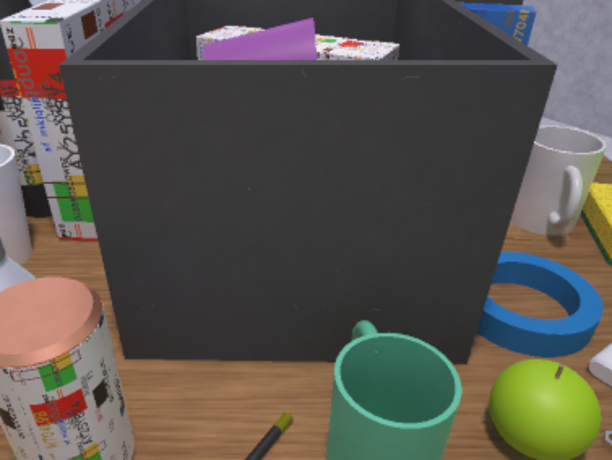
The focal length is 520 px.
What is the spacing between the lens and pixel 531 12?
2.053 ft

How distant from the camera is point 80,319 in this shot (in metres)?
0.247

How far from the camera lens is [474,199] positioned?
32.4cm

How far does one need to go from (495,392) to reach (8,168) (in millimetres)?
421

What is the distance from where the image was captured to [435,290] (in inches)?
14.20

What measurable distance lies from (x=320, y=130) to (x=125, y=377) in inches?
9.04

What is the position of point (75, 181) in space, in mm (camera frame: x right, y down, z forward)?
(-220, -46, 480)

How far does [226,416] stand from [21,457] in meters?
0.129

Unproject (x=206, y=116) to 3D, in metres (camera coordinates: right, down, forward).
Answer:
(-0.056, -0.063, 0.288)

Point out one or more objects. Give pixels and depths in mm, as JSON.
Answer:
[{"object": "can", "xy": [54, 386], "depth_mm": 238}]

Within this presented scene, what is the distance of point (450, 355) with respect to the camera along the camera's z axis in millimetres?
395

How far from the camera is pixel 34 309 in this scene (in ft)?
0.825

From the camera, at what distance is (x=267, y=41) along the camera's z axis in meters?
0.390

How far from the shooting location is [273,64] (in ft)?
0.905
